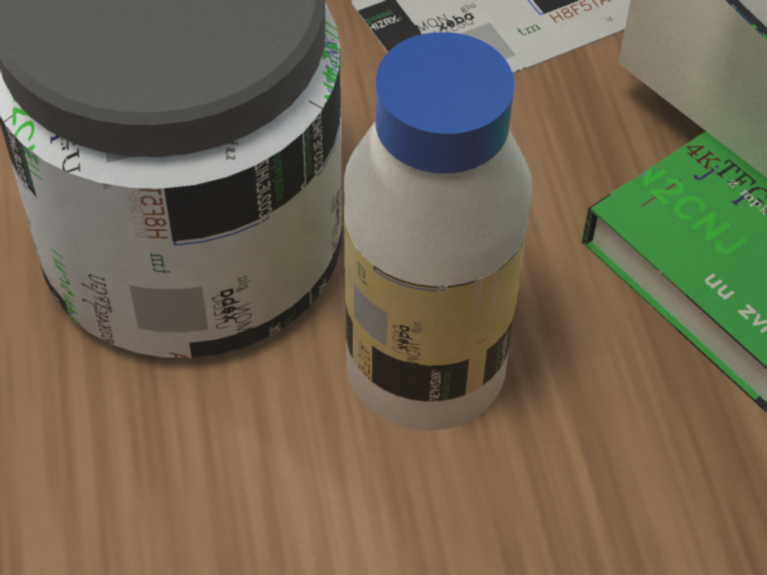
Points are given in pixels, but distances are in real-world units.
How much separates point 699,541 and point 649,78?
0.469 feet

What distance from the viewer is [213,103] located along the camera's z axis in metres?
0.34

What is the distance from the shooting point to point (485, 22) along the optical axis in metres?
0.49

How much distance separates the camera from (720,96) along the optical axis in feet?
1.41

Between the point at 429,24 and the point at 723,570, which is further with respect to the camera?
the point at 429,24

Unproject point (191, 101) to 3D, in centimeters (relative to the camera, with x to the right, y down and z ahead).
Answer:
(-4.3, -4.2, 34.0)

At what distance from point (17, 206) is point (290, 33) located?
0.13m

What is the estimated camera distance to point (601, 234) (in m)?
0.43

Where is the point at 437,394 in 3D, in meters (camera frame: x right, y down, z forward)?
(0.014, 0.027, 0.389)

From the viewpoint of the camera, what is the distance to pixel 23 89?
346 mm

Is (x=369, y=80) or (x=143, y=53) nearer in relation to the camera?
(x=143, y=53)

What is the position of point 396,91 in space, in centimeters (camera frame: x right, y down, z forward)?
(0.3, -4.2, 32.4)

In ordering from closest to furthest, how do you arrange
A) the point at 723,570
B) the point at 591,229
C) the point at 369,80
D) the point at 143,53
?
the point at 143,53, the point at 723,570, the point at 591,229, the point at 369,80

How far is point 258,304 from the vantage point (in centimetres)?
39.9

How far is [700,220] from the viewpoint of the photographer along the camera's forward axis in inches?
16.72

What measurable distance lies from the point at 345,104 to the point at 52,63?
14.1 centimetres

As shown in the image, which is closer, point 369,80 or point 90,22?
point 90,22

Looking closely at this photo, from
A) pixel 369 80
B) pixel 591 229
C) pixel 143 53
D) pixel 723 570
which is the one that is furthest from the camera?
pixel 369 80

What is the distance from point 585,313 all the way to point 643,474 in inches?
2.07

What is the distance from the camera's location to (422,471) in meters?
0.40

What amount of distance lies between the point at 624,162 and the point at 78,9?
0.18 meters

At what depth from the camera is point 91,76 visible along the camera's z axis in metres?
0.34

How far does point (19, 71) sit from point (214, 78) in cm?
4.5
